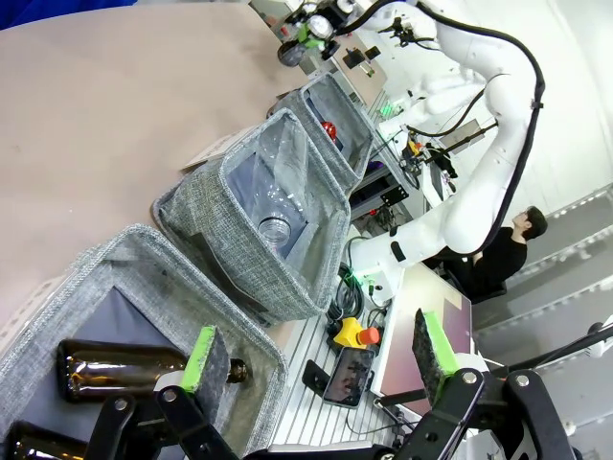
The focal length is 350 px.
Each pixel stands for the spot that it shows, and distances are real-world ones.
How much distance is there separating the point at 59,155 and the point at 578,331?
3203mm

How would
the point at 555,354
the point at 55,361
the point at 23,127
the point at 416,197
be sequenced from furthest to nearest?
the point at 416,197 → the point at 555,354 → the point at 23,127 → the point at 55,361

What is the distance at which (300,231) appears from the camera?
595mm

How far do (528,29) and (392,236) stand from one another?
113.80 inches

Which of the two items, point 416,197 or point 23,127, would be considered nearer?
point 23,127

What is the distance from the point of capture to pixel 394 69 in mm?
2812

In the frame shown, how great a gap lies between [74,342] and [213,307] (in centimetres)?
14.1

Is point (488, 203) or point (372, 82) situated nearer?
point (488, 203)

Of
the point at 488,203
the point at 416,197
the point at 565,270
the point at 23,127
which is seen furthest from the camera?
the point at 565,270

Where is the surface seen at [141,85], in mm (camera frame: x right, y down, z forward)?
(-243, -219, 439)

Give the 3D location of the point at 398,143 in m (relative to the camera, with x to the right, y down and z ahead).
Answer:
(0.521, -0.519, 1.875)

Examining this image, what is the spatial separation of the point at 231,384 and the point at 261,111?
520 mm

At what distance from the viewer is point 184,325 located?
34.8cm

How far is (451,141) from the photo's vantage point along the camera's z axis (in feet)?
7.76

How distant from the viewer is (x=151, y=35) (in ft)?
1.61

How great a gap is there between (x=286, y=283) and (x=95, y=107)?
0.33m

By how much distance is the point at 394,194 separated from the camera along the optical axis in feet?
6.59

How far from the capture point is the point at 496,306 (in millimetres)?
2938

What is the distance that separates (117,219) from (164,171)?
0.11m

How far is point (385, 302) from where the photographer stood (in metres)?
1.01

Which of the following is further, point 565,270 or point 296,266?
point 565,270

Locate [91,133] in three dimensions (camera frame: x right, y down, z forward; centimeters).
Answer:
(-25.8, -12.1, 34.9)

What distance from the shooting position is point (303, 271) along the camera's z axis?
52.7 centimetres
